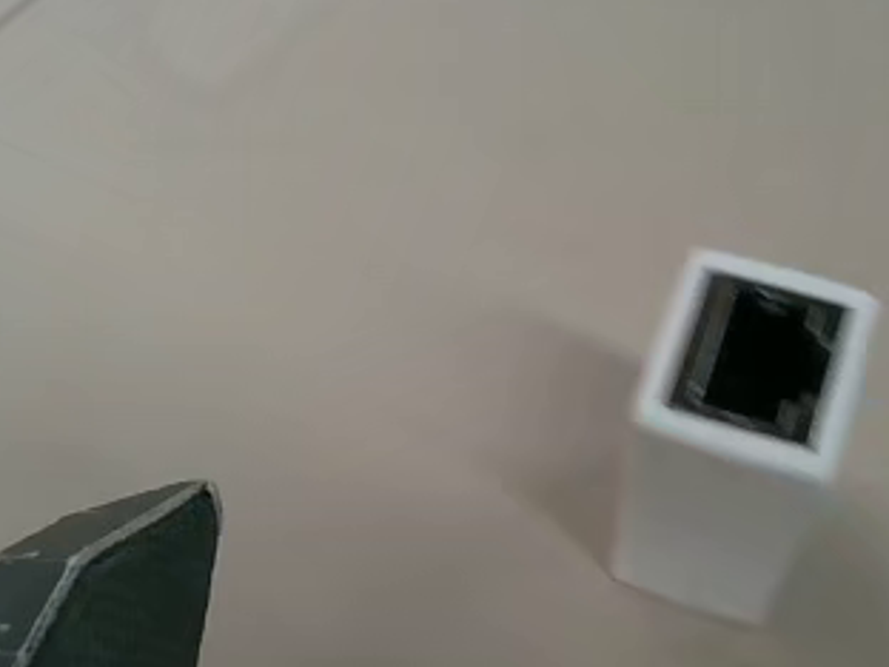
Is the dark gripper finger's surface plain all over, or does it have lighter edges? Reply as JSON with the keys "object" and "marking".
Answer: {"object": "gripper finger", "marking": "lighter, worn-looking edges"}
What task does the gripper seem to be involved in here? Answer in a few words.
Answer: Possibly approaching an object to grasp it
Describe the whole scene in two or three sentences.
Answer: A white, box-shaped part with a dark rectangular opening in its top stands on a plain beige-grey surface at the right. The tip of a dark gripper finger pokes in at the lower left. Soft shadows fall around the white part, and the rest of the surface is mostly bare.
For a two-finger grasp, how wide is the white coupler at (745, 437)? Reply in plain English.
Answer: The breadth of the white coupler at (745, 437) is about 0.020m.
